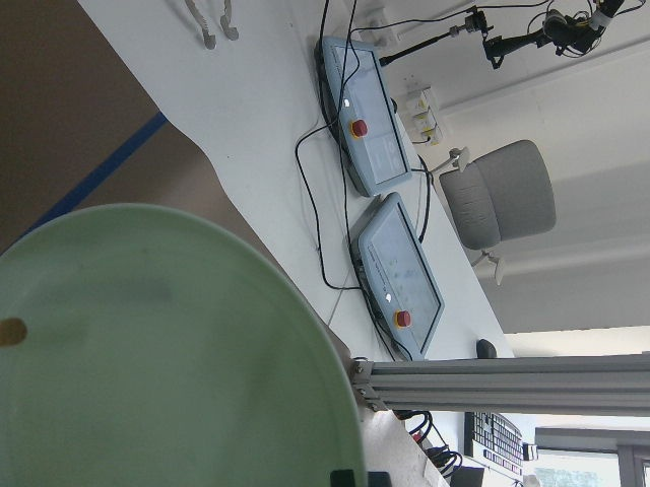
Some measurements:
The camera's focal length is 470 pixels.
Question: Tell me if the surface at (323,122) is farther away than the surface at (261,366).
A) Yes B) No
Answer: A)

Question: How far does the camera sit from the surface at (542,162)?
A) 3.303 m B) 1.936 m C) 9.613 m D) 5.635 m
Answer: B)

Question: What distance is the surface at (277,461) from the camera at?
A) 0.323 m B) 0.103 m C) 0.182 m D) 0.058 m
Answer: C)

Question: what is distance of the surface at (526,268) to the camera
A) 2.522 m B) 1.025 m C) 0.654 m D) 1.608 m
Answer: A)

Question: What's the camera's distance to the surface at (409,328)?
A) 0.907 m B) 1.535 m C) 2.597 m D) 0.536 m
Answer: A)

